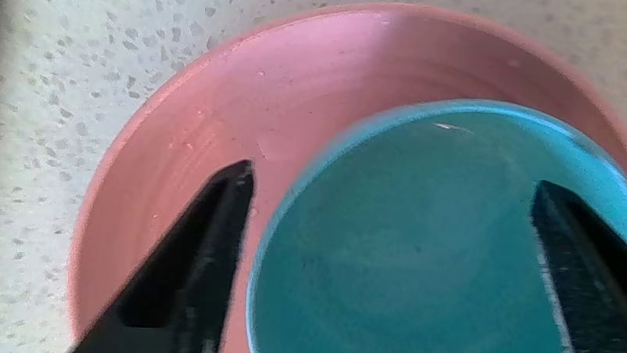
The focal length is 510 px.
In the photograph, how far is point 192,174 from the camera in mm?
178

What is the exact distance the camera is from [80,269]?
165 millimetres

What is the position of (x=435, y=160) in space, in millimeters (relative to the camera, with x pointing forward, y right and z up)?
(180, 44, 5)

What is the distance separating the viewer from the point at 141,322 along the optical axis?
82mm

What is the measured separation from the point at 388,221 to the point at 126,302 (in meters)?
0.117

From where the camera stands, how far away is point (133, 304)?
0.084m

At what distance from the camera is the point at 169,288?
0.292 ft

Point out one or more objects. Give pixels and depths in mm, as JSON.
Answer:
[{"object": "salmon-pink plate", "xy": [179, 144], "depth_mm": 171}, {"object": "teal bowl", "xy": [413, 293], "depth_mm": 188}]

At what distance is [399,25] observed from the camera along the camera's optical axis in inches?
6.34

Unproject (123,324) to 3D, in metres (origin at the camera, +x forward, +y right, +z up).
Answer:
(0.078, -0.029, -0.023)

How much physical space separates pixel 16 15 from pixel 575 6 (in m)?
0.192

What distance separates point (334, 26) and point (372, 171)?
51 millimetres

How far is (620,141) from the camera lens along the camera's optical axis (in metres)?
0.164

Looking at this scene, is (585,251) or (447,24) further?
(447,24)

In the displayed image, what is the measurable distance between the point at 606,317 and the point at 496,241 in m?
0.102

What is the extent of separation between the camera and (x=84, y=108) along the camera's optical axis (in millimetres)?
180

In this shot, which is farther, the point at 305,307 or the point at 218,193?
the point at 305,307
